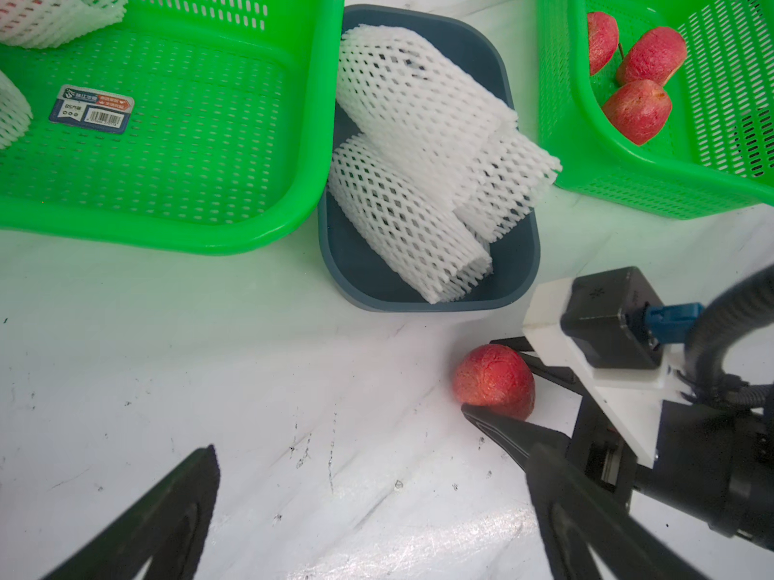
### What's the lateral misalignment of the dark blue plastic tub at (515, 267) relative to the jaws, in metres?
0.107 meters to the right.

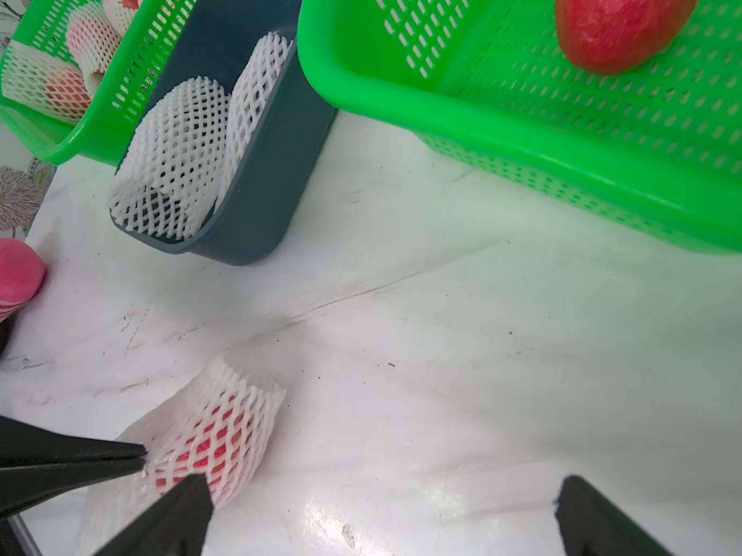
### What's the lateral misalignment of the red apple at (617, 27) relative to the jaws, in metres?
0.104 meters to the right.

